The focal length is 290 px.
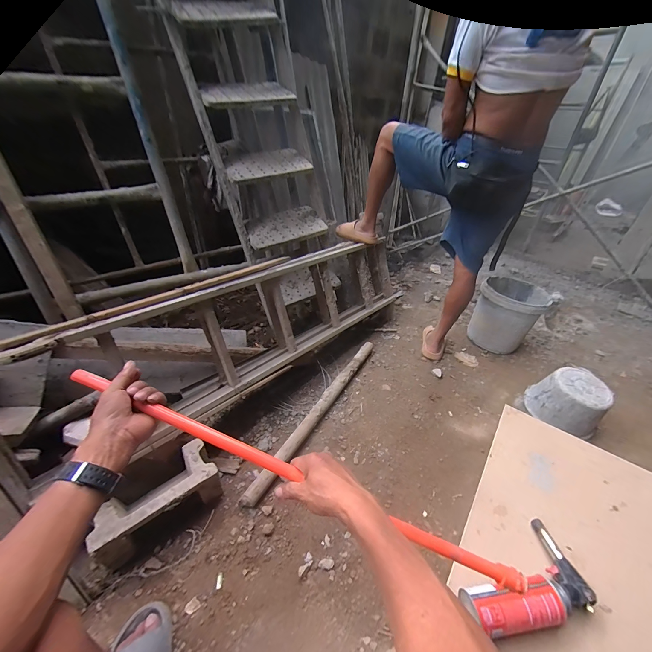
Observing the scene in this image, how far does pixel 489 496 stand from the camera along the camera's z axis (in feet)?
2.247

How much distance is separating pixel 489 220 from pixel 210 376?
1.222m

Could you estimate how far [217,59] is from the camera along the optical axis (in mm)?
1205

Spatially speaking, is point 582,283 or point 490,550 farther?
point 582,283

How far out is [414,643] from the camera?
264 millimetres

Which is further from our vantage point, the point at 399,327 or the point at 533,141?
the point at 399,327

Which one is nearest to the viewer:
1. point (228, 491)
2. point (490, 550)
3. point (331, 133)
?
point (490, 550)

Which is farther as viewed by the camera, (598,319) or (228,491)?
(598,319)

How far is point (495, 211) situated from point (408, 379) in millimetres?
755

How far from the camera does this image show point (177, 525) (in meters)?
0.806

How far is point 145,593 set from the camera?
2.247 ft

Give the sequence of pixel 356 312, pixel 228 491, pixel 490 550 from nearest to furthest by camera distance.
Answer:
pixel 490 550 < pixel 228 491 < pixel 356 312

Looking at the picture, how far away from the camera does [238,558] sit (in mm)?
756

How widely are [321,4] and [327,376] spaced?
2.061m

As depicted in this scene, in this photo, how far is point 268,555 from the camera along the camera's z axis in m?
0.764

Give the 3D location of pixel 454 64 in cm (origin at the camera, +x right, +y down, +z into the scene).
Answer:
(38.4, -78.2, 85.4)

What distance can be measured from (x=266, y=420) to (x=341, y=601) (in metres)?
0.577

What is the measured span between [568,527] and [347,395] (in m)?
0.751

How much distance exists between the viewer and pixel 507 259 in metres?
2.320

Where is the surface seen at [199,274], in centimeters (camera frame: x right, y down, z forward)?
(-59.3, -24.0, 133.7)

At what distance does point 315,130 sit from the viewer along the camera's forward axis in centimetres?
190.1

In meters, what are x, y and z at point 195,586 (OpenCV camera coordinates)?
(-0.322, 0.643, 0.706)

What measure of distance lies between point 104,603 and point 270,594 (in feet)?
1.243
